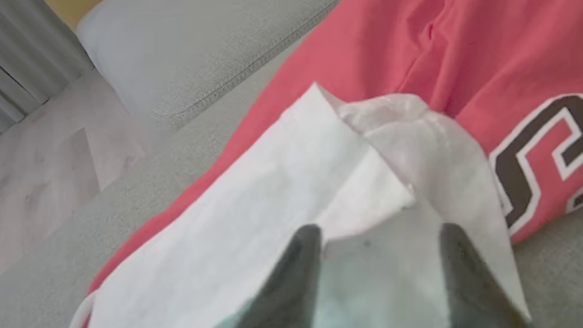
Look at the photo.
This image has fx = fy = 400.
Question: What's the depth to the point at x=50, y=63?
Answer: 3246 millimetres.

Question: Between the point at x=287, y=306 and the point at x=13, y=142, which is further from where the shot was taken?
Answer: The point at x=13, y=142.

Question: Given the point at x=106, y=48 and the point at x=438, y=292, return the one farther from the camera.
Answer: The point at x=106, y=48.

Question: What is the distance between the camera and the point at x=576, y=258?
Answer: 97 millimetres.

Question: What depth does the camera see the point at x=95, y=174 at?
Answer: 1580 millimetres.

